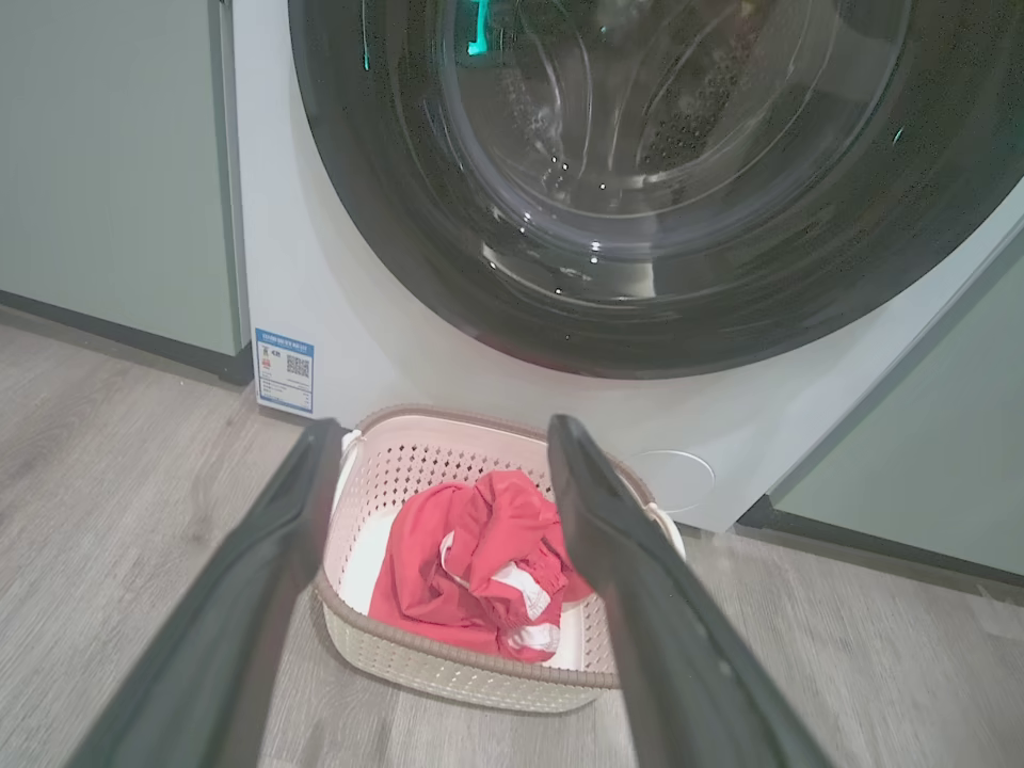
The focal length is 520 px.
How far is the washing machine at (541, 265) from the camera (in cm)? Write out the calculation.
True span ≈ 65.1 cm
Endpoints: (243, 265), (986, 265)
Span in the image = 986 - 243 = 743 px
Depth = focal length × true span / span in the image = 520 × 65.1 / 743 = 45.6 cm
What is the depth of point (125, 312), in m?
0.616
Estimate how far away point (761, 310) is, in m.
0.411
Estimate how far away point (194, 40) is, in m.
0.406
